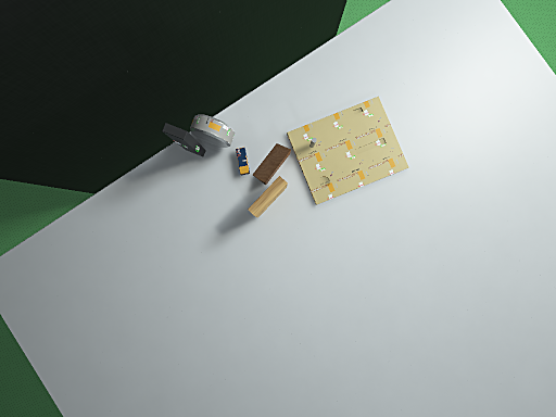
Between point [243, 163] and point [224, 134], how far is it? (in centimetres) 8 centimetres.
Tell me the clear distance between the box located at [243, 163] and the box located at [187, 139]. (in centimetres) 7 centimetres.
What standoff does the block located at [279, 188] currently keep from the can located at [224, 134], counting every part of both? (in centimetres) 12 centimetres.
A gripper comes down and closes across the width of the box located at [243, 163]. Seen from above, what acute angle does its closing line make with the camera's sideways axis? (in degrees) 12 deg.
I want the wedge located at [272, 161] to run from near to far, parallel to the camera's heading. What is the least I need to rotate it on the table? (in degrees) 36 deg.
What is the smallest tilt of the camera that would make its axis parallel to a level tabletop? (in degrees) 87 deg.
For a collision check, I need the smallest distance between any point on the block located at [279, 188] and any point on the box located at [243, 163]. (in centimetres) 6 centimetres.
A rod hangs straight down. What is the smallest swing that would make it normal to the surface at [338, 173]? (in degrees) 0 deg.
